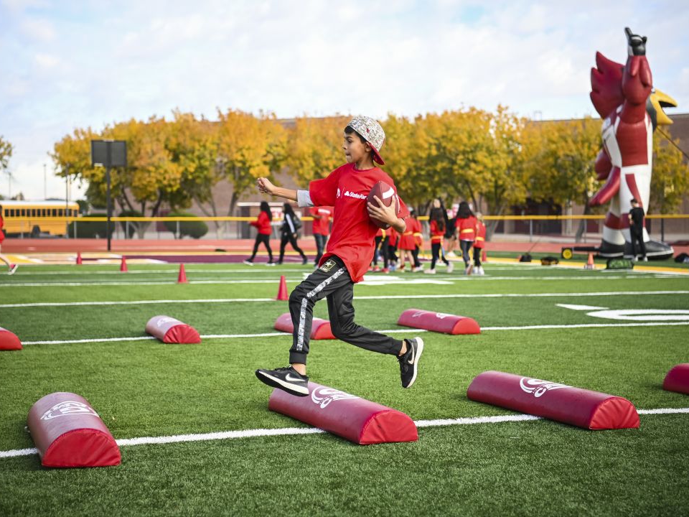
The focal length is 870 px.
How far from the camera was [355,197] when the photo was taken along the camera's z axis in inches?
246

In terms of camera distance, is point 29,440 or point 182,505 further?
point 29,440

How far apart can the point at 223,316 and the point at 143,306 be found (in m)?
1.97

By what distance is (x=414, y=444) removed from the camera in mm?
5503

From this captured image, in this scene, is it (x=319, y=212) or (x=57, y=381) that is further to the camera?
(x=319, y=212)

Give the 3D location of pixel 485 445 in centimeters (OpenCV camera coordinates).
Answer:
(88, 117, 545)

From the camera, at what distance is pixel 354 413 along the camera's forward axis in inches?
217

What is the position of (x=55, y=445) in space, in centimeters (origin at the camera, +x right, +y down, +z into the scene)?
(-160, 104, 485)

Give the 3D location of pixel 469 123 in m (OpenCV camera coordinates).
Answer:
(8.31, -9.02, 58.23)

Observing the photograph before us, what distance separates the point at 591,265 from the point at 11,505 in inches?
901

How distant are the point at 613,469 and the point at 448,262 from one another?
19.4 m

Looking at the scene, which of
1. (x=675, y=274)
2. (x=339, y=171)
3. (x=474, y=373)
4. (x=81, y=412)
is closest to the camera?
(x=81, y=412)

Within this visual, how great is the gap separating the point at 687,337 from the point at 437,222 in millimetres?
11824

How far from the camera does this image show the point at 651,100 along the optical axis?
2620cm

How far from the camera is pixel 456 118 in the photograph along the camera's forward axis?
194 ft

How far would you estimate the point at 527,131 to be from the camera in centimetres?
6234

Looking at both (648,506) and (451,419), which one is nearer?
(648,506)

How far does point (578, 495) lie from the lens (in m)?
4.48

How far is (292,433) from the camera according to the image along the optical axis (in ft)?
19.0

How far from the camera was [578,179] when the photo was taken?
189 ft

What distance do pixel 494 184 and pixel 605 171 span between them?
30.4m

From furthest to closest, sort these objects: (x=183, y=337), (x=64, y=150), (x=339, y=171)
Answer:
(x=64, y=150) → (x=183, y=337) → (x=339, y=171)

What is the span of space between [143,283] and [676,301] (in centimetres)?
1078
